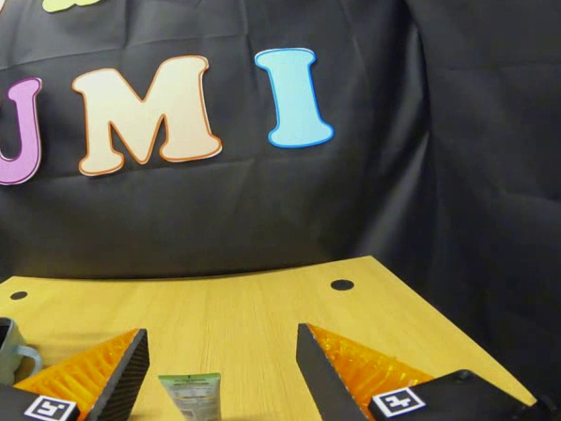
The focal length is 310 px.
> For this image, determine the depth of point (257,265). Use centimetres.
Roughly 79.9 centimetres.
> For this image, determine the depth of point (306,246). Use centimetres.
Roughly 82.0 centimetres.
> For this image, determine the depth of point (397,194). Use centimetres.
Roughly 86.2 centimetres.
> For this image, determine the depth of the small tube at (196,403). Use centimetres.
Roughly 22.5 centimetres.
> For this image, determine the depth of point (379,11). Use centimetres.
Roughly 75.0 centimetres.
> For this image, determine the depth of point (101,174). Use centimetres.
Roughly 64.8 centimetres.
